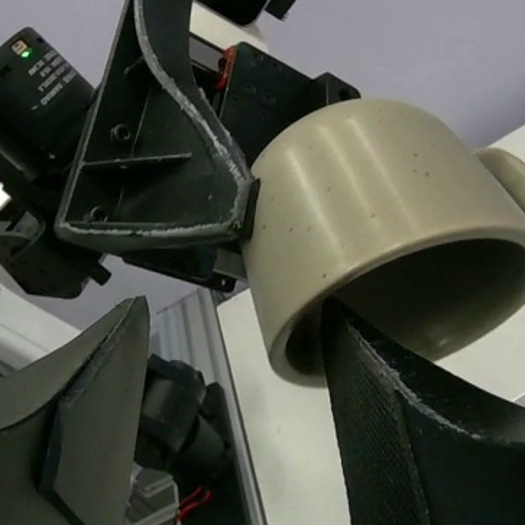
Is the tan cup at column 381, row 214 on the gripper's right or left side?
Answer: Right
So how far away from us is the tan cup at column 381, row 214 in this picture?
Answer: 111 mm
